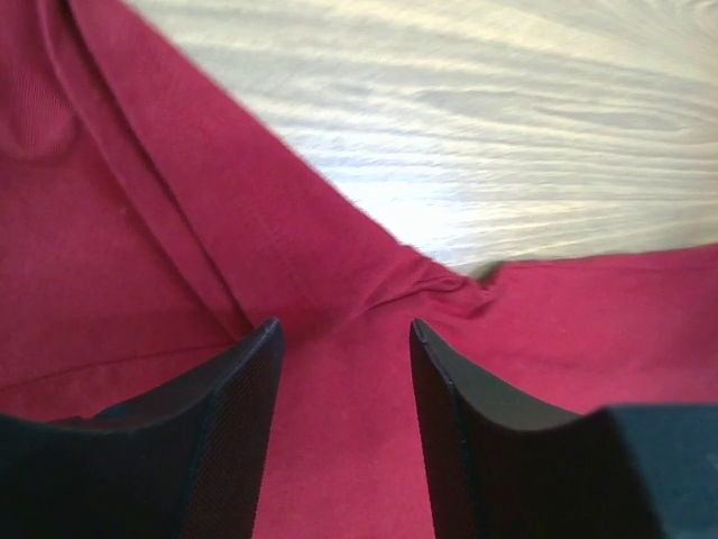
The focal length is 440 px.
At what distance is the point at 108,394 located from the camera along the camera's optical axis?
0.487 feet

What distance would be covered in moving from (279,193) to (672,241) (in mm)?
277

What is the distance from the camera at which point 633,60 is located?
0.852ft

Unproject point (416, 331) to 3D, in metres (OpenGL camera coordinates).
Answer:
(0.017, -0.017, -0.134)

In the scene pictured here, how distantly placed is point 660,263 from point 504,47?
0.18 m

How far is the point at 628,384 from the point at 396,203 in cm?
21.5

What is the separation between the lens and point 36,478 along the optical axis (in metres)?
0.04

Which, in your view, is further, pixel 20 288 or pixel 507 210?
pixel 507 210

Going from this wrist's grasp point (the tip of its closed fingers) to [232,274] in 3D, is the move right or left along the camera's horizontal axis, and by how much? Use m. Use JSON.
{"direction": "left", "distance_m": 0.041}

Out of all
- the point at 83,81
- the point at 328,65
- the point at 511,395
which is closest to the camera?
the point at 511,395

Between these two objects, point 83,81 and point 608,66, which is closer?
point 83,81

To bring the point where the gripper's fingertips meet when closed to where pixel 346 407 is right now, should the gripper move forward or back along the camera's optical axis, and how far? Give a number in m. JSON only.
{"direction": "forward", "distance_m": 0.046}

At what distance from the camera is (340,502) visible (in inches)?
7.87

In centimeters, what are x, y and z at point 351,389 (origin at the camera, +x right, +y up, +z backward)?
(-0.5, -5.1, -19.5)

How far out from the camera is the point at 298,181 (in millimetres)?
170

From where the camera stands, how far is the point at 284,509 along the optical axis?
188 mm

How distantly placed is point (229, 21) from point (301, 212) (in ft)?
0.24

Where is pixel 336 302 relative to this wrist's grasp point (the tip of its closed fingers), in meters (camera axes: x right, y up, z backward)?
(-0.004, 0.007, -0.030)

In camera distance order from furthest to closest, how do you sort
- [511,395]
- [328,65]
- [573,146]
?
[573,146]
[328,65]
[511,395]

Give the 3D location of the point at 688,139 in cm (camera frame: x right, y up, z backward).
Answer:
(22.0, 9.1, -29.3)

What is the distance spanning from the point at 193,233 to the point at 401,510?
6.51 inches

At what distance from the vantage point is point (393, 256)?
187 mm

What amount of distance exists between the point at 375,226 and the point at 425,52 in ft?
0.28

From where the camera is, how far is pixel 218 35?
157mm

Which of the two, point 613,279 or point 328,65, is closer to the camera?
point 328,65

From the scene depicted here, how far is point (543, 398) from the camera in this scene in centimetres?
25.4

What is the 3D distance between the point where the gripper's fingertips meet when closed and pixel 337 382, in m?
0.05
